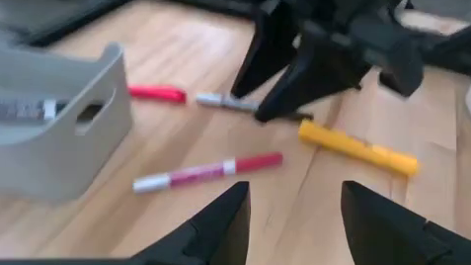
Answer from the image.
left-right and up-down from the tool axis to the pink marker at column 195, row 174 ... left by 7.8 centimeters; down by 7.0 centimeters
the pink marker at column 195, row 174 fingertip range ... 19.6 centimeters
